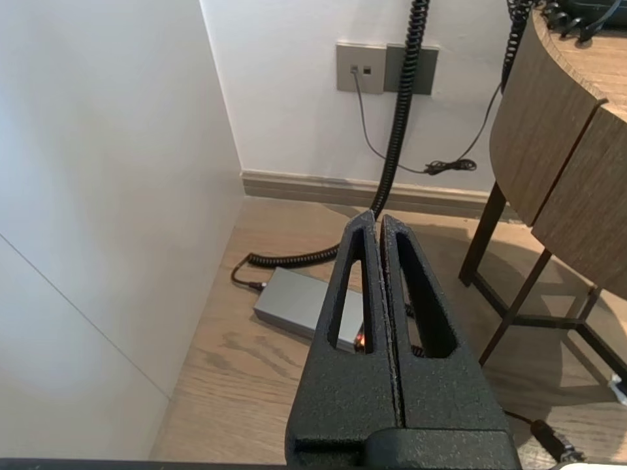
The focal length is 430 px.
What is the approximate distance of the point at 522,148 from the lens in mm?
418

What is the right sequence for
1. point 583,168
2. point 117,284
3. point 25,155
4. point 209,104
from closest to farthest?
point 583,168
point 25,155
point 117,284
point 209,104

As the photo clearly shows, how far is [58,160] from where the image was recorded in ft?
1.556

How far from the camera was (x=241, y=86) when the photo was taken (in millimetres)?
930

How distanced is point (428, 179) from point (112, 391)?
0.808 meters

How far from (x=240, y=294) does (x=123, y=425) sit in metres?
0.371

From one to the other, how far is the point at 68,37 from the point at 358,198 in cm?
77.0

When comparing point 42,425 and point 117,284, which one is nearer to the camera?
point 42,425

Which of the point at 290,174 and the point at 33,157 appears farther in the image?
the point at 290,174

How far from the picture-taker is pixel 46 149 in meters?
0.456

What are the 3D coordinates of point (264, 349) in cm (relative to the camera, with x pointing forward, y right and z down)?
(89.3, -10.2, 24.0)

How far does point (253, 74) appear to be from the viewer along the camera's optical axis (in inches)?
35.48

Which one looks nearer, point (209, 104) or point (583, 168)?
point (583, 168)

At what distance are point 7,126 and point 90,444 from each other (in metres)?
0.431

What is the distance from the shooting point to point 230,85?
93.1 cm

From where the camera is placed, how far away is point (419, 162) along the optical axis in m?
1.020

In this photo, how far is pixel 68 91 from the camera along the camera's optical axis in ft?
1.570

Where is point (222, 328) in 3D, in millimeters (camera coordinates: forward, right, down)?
(932, -196, 202)

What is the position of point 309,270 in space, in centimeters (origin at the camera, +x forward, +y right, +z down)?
(99.4, -0.7, 8.3)

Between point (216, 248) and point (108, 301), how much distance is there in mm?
414

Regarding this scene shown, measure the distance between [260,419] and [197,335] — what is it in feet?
0.769

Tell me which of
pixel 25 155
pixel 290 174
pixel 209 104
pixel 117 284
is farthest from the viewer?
pixel 290 174

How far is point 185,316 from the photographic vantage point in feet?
2.844
